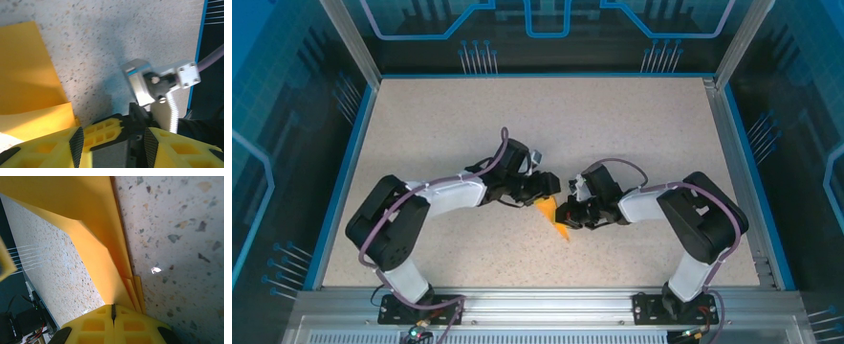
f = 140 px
What is the two-direction offset between the gripper axis and the paper near (24, 70)?
a: right 71 mm and up 34 mm
b: left 71 mm and down 34 mm
c: right 71 mm and down 34 mm
d: left 71 mm and up 34 mm
d: left 71 mm and up 34 mm
